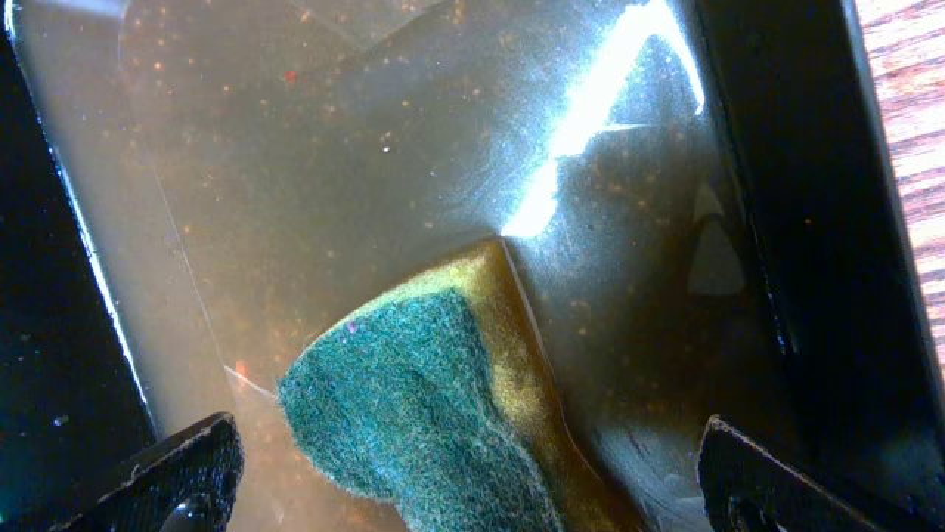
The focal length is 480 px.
**Using the camera on my hand, how far up or down is the black tray at (798, 178) from where I point? Answer in cm.**
5.3cm up

**Sideways move to line up with the black tray at (798, 178), please. Answer in cm.**
5.1cm right

**The sponge at (421, 407): left or right of the hand?**
left

**How far forward must the end effector still travel before its fingertips come level with the sponge at (421, 407)? Answer in cm.**
1.1cm

